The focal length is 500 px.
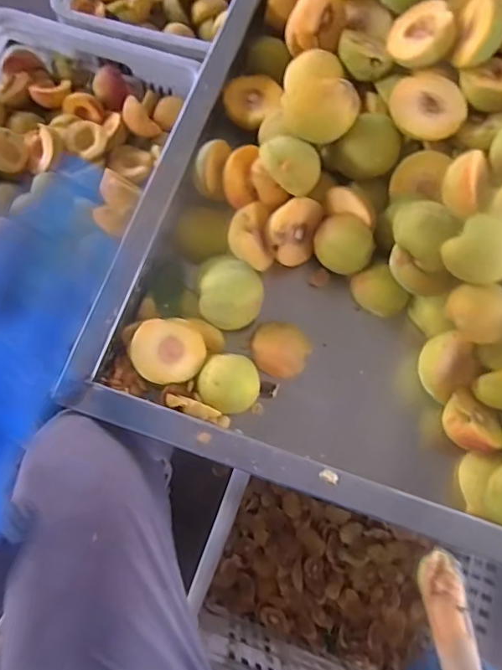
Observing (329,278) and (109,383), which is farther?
(329,278)

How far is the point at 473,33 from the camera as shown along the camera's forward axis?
448 mm

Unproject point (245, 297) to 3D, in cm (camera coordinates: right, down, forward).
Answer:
(-0.5, -3.6, 47.1)

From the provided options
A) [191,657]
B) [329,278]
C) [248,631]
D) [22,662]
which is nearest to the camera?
[22,662]

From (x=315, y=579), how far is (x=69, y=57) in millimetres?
894

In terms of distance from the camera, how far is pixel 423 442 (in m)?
0.509

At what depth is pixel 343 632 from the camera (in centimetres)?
73.0

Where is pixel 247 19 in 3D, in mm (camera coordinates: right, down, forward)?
(-4, -346, 535)

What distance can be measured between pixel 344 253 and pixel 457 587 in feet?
0.951

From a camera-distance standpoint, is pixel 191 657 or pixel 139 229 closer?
pixel 191 657

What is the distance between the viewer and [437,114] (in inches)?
18.75

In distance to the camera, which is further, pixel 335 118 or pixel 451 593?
pixel 335 118

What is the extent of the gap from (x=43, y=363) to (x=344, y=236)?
32.3cm

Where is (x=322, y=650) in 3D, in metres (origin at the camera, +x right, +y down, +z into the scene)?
(0.100, 0.442, 0.722)

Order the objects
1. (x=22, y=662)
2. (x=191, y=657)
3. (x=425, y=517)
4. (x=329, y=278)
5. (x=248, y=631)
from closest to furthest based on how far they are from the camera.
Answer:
(x=22, y=662), (x=191, y=657), (x=425, y=517), (x=329, y=278), (x=248, y=631)

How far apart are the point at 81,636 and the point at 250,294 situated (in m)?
0.300

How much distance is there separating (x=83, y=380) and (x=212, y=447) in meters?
0.129

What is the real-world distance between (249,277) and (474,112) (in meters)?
0.276

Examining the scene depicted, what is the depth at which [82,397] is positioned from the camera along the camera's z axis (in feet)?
1.373

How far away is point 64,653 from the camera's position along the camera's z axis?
356 millimetres

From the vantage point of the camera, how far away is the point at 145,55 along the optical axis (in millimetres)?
810

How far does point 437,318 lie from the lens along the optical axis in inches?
19.33

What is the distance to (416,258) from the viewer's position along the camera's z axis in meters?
0.459
